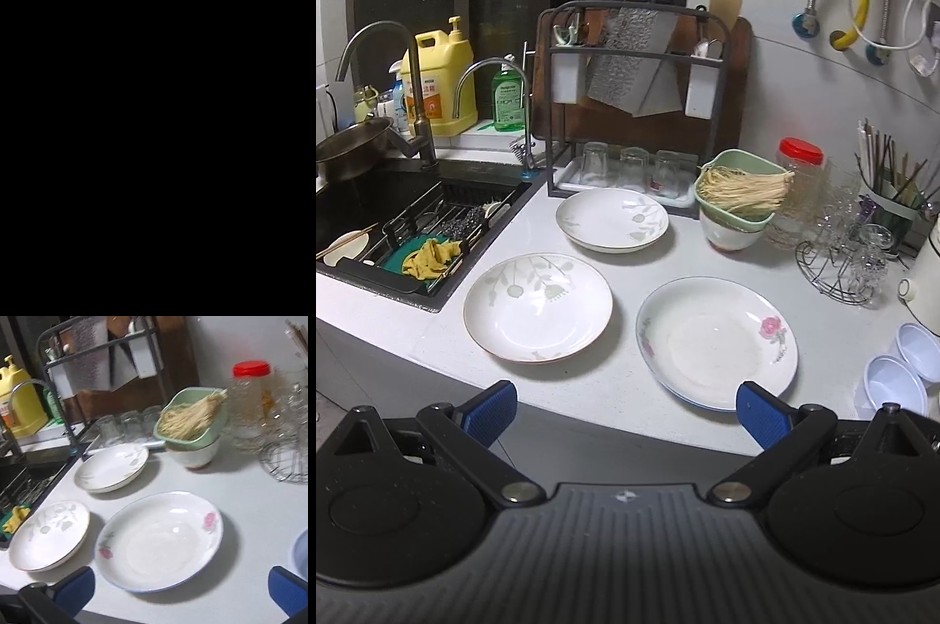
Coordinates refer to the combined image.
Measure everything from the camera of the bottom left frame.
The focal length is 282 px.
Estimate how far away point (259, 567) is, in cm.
37.5
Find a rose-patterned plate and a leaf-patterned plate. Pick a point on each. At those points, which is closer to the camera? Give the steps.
Rose-patterned plate: pixel (161, 541), depth ~ 44.9 cm
Leaf-patterned plate: pixel (50, 535), depth ~ 52.8 cm
Depths: 44.9 < 52.8
Closer: rose-patterned plate
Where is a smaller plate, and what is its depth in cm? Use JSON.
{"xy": [112, 468], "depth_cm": 67.8}
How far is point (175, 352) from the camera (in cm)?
60.9
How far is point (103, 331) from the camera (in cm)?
51.6
